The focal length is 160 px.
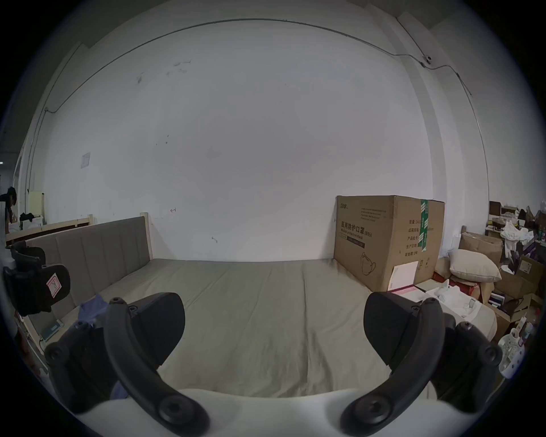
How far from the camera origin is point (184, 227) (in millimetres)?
1103

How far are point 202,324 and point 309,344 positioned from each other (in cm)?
38.2

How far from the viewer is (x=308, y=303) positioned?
0.636 metres

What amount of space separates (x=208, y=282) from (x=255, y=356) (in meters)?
0.535

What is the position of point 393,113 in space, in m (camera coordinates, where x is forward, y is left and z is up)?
(1.045, -1.165, 1.021)

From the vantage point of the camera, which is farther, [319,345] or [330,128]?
[330,128]

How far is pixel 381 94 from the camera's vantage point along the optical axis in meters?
1.021

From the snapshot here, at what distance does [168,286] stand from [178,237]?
49.0cm

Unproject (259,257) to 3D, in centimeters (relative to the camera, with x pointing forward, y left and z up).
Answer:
(117.2, 10.2, -28.2)

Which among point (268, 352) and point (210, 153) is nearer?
point (268, 352)

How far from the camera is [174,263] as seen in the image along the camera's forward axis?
3.382 ft

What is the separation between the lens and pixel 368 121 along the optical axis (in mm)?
1068

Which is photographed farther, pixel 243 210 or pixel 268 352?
pixel 243 210

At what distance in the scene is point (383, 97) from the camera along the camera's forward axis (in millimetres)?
1023

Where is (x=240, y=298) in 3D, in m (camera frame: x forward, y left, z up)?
(0.675, 0.149, -0.365)

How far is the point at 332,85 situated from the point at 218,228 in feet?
4.994

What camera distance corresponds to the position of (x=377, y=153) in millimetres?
1104

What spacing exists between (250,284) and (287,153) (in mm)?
905

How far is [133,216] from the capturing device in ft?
3.435

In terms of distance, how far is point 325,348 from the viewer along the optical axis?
0.380 metres

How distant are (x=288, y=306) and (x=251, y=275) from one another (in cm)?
37.0
